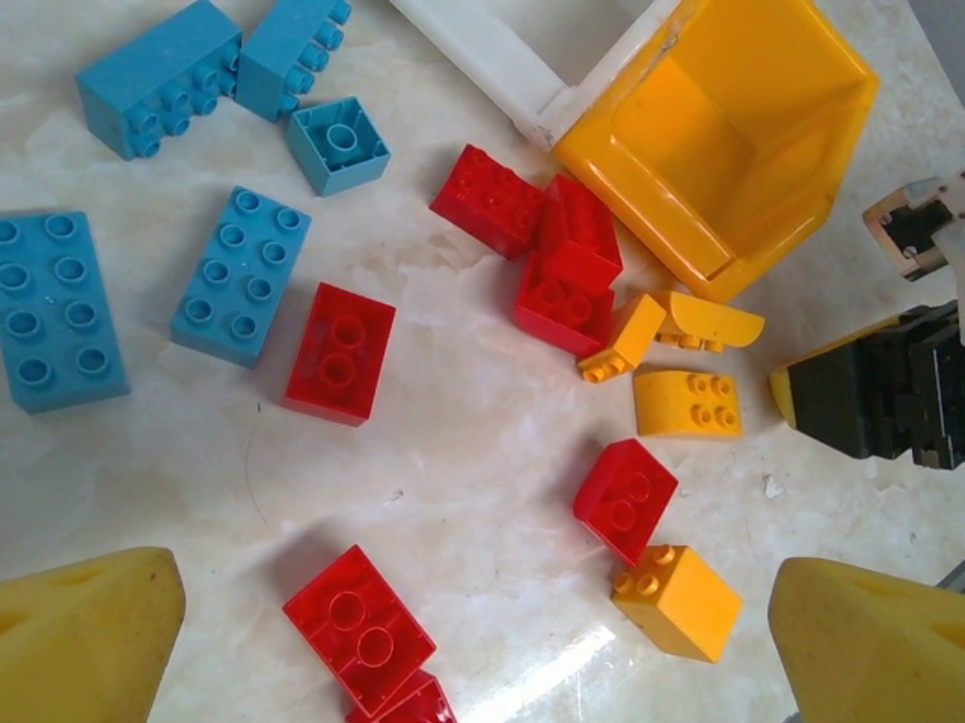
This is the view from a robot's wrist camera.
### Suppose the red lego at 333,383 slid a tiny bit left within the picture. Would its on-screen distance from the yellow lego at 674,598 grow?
yes

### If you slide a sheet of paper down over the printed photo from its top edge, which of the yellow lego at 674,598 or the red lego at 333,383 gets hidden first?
the red lego

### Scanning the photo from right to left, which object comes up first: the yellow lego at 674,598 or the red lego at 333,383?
the yellow lego

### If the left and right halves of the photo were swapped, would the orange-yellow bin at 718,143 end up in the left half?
yes

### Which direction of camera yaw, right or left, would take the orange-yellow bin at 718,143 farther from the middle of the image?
left

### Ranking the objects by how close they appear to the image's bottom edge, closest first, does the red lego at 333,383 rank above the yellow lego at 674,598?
no

